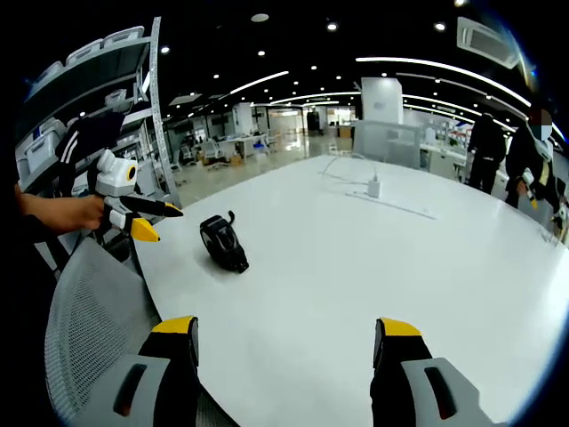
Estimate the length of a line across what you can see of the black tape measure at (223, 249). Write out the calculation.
Real size ≈ 10.0 cm
Opposite edges: (214, 215), (230, 270)
Size in pixels = √((230 - 214)² + (270 - 215)²) = 57 px
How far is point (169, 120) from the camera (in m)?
3.977
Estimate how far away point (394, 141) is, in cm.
93.5
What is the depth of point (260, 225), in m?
0.440
